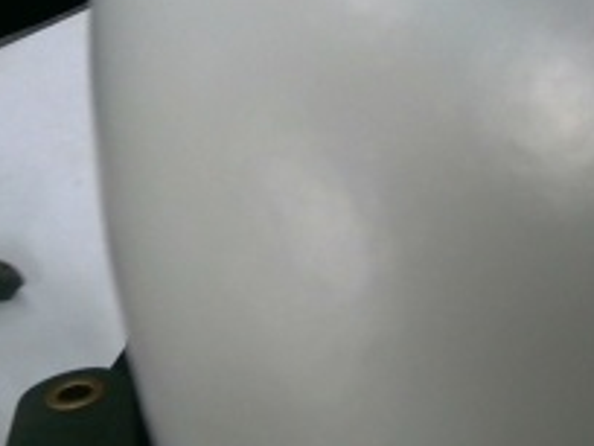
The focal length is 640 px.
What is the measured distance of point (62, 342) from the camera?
32.8 centimetres

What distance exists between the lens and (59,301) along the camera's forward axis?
0.343m

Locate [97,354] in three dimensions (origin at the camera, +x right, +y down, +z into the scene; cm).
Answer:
(-9.7, 6.5, 32.3)

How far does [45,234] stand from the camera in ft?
1.217

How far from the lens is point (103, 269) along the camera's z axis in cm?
35.3

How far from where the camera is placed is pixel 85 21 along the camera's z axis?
48.8 centimetres

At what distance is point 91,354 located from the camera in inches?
12.71

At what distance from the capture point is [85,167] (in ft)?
1.312

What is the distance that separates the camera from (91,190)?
1.276 feet

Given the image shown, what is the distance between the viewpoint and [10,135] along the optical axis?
422 mm
